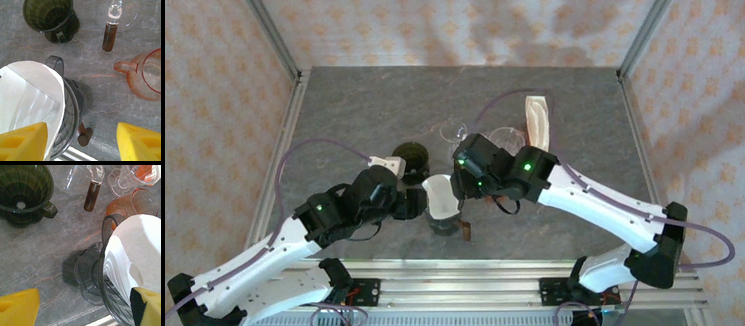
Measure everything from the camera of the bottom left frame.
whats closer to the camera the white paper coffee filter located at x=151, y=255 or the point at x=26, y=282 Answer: the white paper coffee filter located at x=151, y=255
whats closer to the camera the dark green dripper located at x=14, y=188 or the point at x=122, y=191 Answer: the dark green dripper located at x=14, y=188
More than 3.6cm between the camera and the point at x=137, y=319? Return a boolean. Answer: true
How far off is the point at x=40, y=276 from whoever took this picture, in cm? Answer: 25.5cm
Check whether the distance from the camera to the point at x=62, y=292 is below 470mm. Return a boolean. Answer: true
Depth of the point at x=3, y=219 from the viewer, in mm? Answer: 254mm
